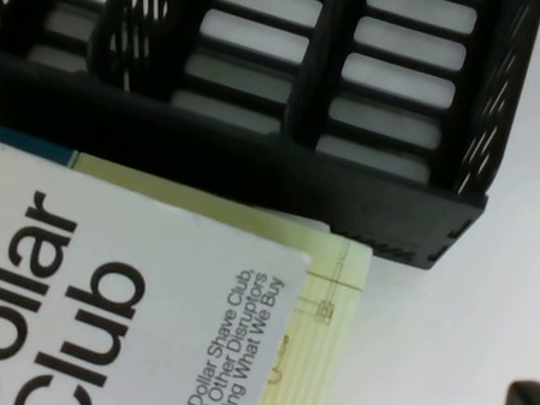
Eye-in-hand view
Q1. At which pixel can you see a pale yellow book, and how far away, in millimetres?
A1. x=306, y=404, 232 mm

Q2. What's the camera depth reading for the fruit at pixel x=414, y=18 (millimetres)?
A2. The camera can't see the fruit from here.

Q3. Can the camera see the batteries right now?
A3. No

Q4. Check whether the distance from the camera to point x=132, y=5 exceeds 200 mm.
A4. Yes

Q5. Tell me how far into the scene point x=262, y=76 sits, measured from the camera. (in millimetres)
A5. 393 mm

